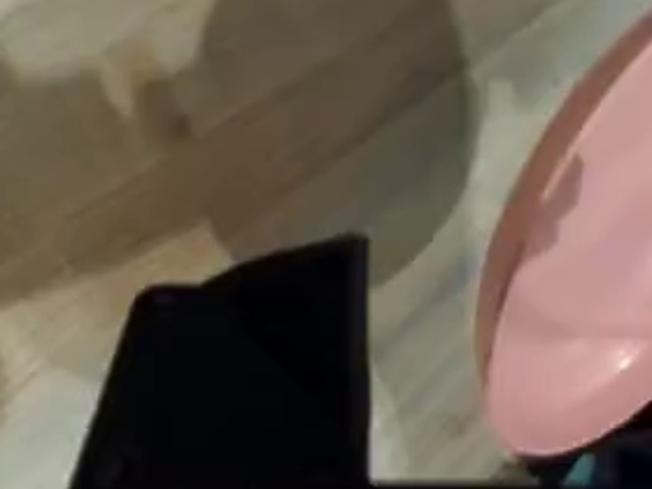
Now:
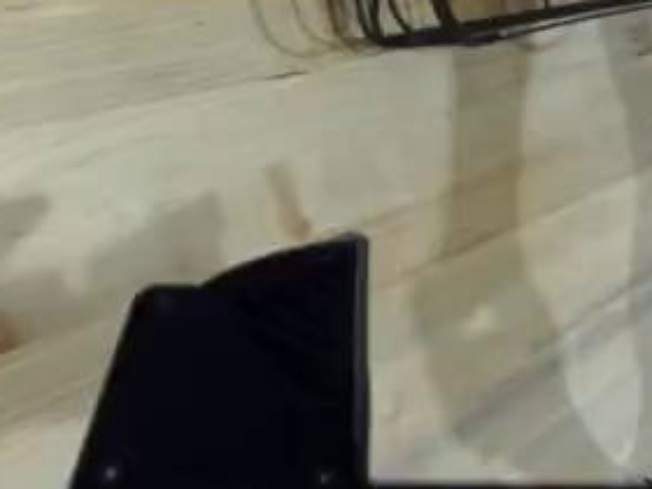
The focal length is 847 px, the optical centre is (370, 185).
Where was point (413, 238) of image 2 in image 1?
[338, 110]
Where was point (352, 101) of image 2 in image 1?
out of view
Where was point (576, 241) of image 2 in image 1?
[562, 51]
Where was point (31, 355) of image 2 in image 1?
out of view
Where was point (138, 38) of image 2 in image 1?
out of view
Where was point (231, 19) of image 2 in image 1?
out of view
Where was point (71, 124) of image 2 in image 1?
out of view
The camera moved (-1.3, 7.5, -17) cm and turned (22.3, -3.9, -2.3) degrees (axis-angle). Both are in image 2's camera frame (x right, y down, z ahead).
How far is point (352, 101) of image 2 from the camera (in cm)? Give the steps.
Same point in image 1: out of view, so can't triangulate
Depth by eye ≈ 50.4 cm
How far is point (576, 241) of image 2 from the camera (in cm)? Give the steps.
Same point in image 1: (562, 51)
Lens distortion: small
With the camera's turn undone = (562, 51) rotated by (-22.3, 3.9, 2.3) degrees = (627, 395)
Shift in y = 395 - 241 = 154 px
Pixels from centre = 395 - 185 = 210 px
Depth = (focal length * move down - pixels from centre * move ahead) / shift = (847 * 7.5 - 210 * (-17)) / 154 = (6352.5 - (-3570)) / 154 = 9922.5 / 154 = 64.4 cm
